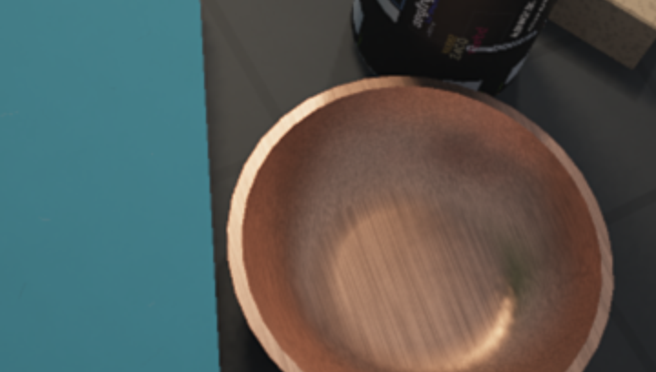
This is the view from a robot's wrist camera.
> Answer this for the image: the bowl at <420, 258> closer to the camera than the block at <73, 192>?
no
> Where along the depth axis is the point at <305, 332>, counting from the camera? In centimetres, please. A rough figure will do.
around 25 centimetres
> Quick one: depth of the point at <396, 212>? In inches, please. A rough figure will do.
around 11 inches
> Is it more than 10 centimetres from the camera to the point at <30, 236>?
yes
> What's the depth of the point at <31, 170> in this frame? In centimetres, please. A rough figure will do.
around 23 centimetres
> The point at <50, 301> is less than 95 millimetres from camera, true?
no
